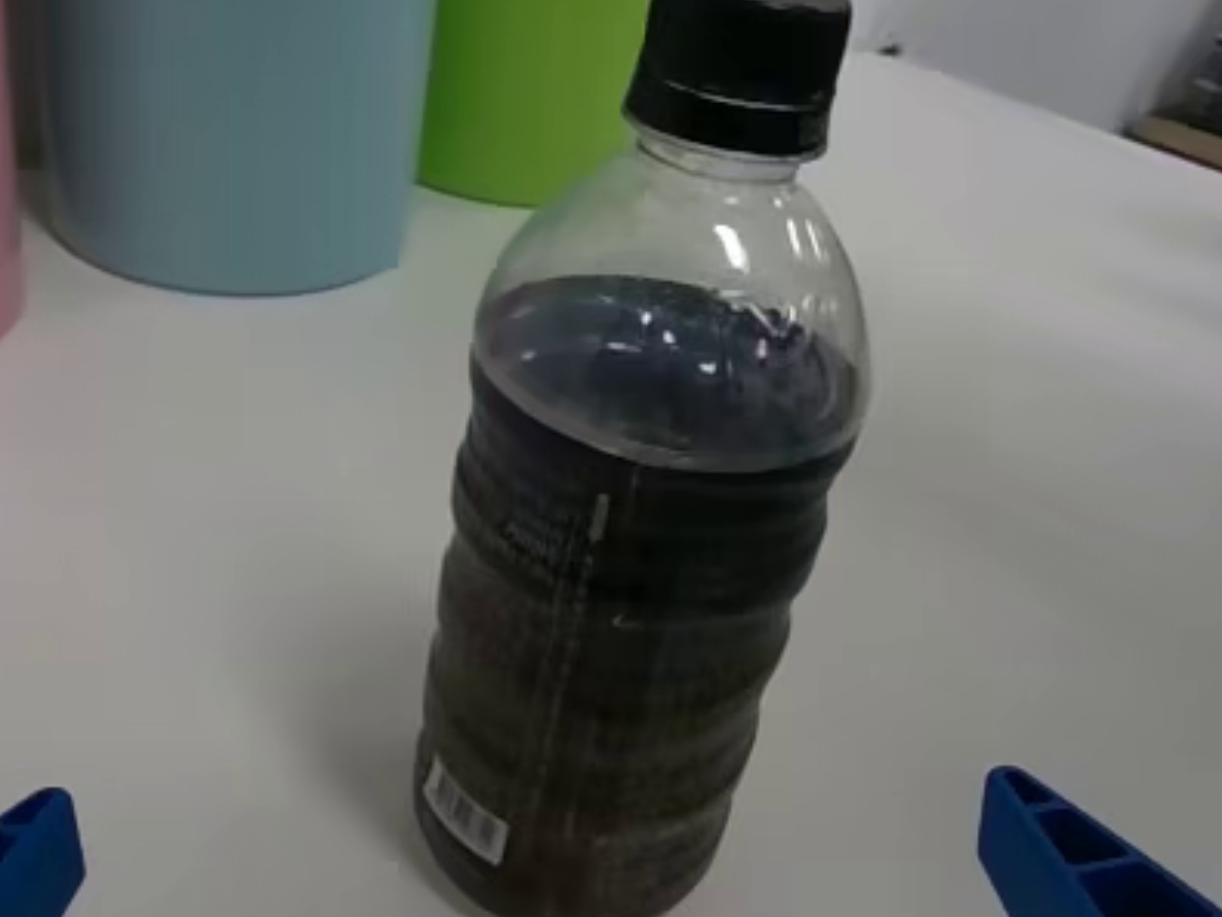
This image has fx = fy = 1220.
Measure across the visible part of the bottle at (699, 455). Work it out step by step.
Real size ≈ 6.2 cm
Opposite edges: (471, 425), (835, 474)
Size in pixels = √((835 - 471)² + (474 - 425)²) = 367 px
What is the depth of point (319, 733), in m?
0.29
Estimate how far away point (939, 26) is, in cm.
103.0
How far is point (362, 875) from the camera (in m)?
0.26
